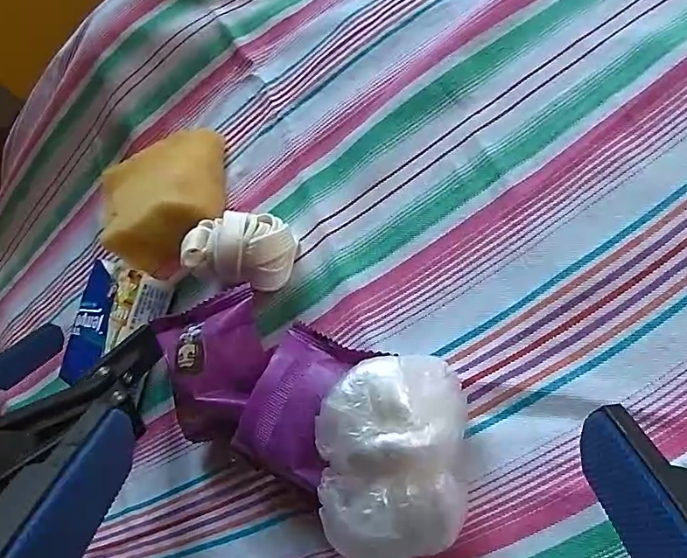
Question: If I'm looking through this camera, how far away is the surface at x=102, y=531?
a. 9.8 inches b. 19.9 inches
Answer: a

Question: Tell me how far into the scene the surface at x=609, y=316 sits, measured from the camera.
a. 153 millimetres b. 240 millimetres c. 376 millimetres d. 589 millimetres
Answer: a

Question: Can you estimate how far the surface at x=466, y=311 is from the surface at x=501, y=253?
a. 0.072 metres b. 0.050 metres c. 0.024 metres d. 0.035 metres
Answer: c

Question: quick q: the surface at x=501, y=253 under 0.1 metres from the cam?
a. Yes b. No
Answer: b

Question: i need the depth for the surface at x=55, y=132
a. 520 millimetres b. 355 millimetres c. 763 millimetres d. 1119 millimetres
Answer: b

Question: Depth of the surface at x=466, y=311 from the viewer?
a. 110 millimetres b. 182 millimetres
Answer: b

